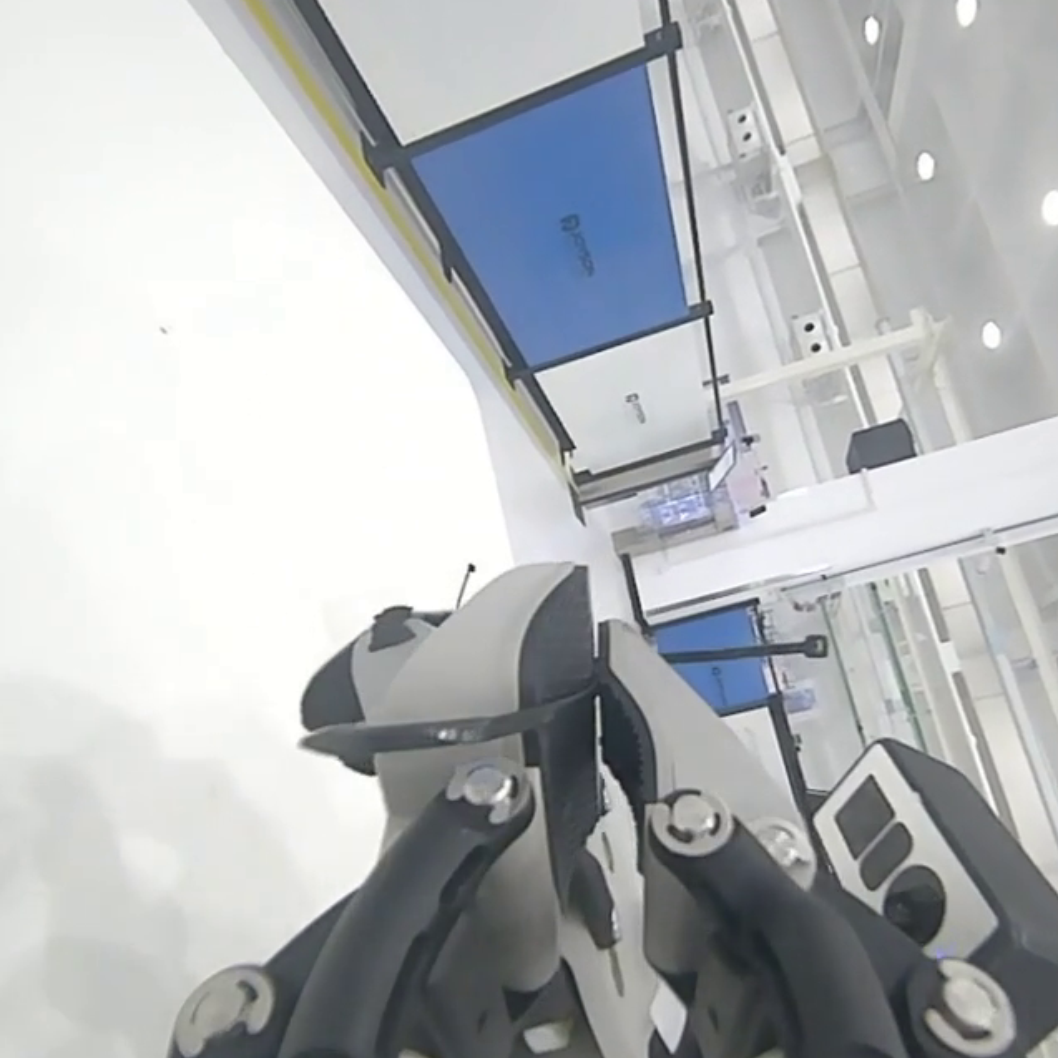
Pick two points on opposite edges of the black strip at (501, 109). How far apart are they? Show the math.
Actual size ~ 80.4 cm
Edges: (372, 165), (679, 33)
Size in pixels = sqrt((679 - 372)**2 + (165 - 33)**2) = 334 px
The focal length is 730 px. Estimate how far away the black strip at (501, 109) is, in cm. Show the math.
Depth = focal length * actual size / size in pixels = 730 * 80.4 / 334 = 175.7 cm
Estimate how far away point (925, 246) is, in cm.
467.9
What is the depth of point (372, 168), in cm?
186.2
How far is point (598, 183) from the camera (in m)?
2.034
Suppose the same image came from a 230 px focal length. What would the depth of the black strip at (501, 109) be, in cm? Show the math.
Depth = focal length * actual size / size in pixels = 230 * 80.4 / 334 = 55.4 cm
